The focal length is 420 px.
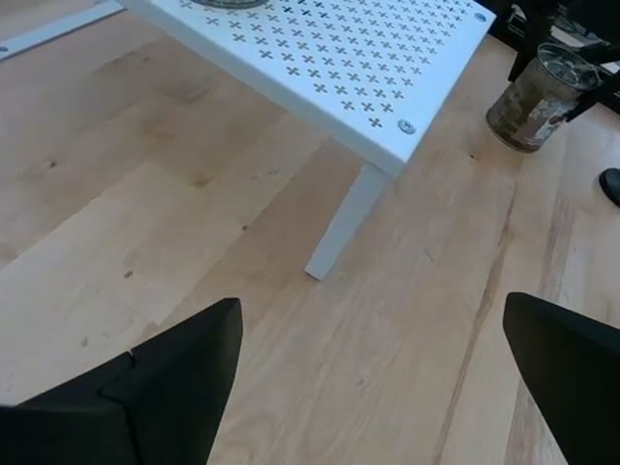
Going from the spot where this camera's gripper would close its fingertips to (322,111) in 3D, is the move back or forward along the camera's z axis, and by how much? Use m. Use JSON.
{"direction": "forward", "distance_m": 0.088}

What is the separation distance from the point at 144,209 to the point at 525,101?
409mm

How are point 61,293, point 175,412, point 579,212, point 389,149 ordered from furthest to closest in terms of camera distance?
point 579,212 → point 61,293 → point 389,149 → point 175,412

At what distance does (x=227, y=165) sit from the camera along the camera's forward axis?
338 millimetres

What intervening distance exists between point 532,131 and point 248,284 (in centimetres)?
37.2

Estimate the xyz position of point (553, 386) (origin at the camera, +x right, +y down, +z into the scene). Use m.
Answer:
(0.050, 0.032, 0.083)

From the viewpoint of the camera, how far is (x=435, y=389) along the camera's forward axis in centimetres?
28.0

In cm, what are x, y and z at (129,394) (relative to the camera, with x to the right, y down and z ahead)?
(-2.6, 2.4, 6.2)

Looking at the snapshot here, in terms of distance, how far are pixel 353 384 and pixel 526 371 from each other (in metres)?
0.186

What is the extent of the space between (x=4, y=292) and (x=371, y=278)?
231 millimetres

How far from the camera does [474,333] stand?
314 millimetres

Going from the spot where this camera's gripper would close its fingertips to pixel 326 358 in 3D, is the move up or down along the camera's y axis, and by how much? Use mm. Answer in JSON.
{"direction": "down", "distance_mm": 62}

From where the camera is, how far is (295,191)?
0.343 m

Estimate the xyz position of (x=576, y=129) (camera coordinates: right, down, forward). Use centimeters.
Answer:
(35.9, -13.8, 54.2)

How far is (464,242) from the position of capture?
36.5cm

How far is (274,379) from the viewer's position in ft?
0.837

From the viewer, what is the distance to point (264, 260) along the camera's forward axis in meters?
0.299

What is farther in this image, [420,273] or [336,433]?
[420,273]

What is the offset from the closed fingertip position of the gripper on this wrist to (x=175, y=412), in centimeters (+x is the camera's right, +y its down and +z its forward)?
(-3.9, 1.1, -3.6)

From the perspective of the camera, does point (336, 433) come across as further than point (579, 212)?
No

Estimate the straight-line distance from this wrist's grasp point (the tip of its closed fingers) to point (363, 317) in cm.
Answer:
19.2

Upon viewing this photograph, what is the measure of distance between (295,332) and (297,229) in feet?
0.272

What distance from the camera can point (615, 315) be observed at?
0.368 meters

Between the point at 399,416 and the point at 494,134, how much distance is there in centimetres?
35.1

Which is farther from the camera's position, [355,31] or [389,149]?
[355,31]

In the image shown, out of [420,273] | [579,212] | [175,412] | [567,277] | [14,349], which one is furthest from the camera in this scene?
[579,212]

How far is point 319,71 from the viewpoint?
211 mm
